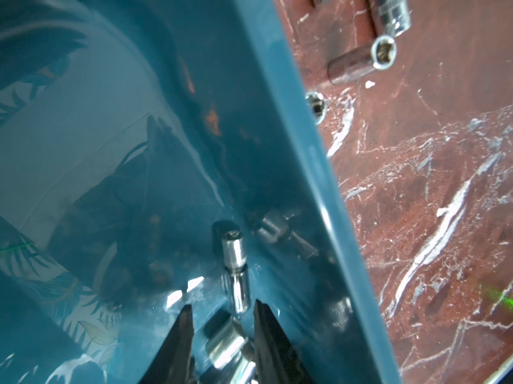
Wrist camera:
in-plane offset from the gripper axis to the storage box at (283, 110) ... Right 0.010 m; up 0.083 m
the socket at (225, 342) distance (gripper tips) ... 0.024 m
